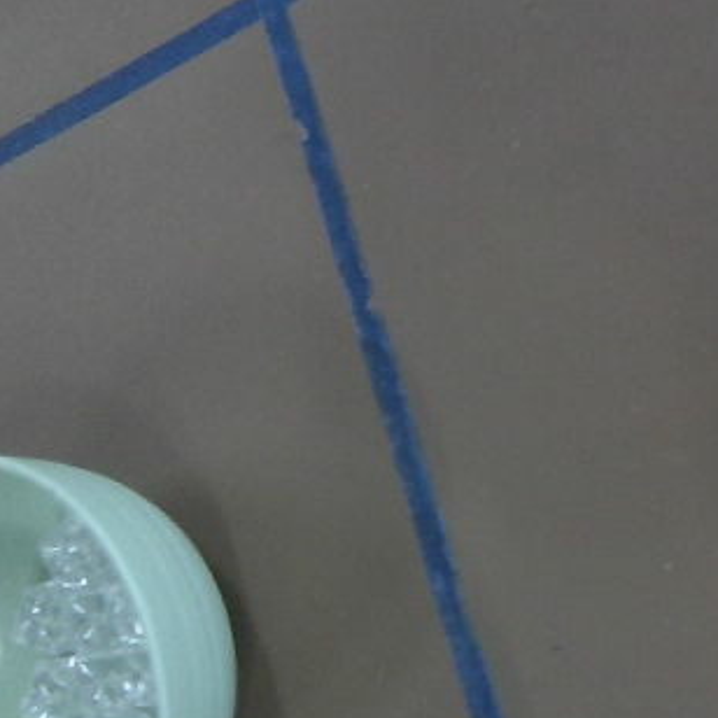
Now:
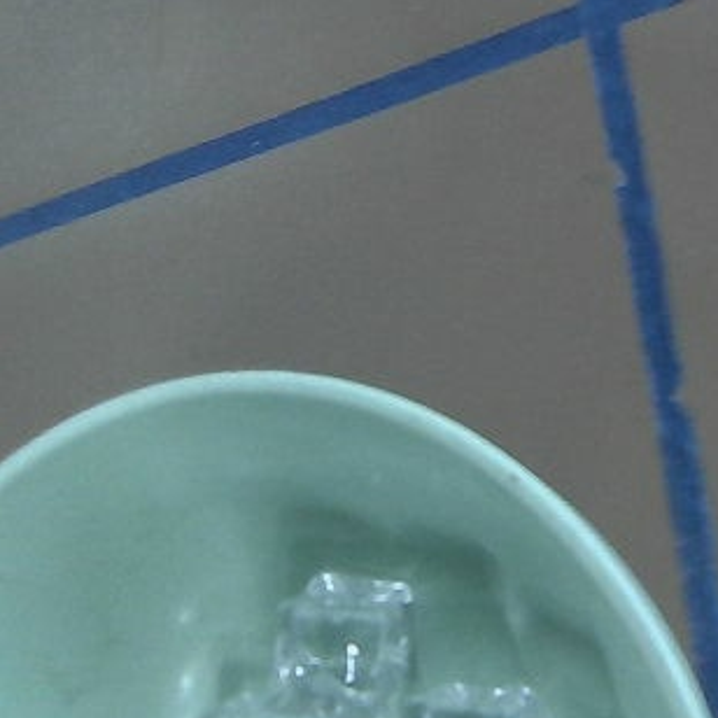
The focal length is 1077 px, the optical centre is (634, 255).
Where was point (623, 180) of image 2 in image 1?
[306, 135]
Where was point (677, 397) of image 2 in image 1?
[369, 305]
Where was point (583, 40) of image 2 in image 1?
[260, 22]
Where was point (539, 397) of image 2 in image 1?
[265, 323]
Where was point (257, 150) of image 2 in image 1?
[20, 152]
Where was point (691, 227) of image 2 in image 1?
[361, 166]
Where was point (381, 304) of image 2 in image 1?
[135, 266]
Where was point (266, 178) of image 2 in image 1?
[31, 175]
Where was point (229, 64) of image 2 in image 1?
out of view
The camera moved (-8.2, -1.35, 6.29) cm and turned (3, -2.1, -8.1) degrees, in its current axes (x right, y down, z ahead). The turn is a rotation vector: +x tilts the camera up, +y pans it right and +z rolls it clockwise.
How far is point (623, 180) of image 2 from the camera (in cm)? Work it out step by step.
Match in image 1: (306, 135)
Lens distortion: small
Without the rotation = (306, 135) rotated by (-3, 2.1, 8.1) degrees = (366, 151)
Disparity in x = 366 - 623 = -257 px
Pixels from centre = 366 - 634 = -268 px
Depth = (focal length * move right - pixels from centre * move ahead) / disparity = (1077 * (-8.2) - (-268) * 6.29) / (-257) = (-8831.4 - (-1685.72)) / (-257) = -7145.68 / (-257) = 27.8 cm
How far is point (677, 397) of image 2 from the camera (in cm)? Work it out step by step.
Match in image 1: (369, 305)
Lens distortion: small
Without the rotation = (369, 305) rotated by (-3, 2.1, 8.1) degrees = (401, 326)
Disparity in x = 401 - 677 = -276 px
Pixels from centre = 401 - 634 = -233 px
Depth = (focal length * move right - pixels from centre * move ahead) / disparity = (1077 * (-8.2) - (-233) * 6.29) / (-276) = (-8831.4 - (-1465.57)) / (-276) = -7365.83 / (-276) = 26.7 cm
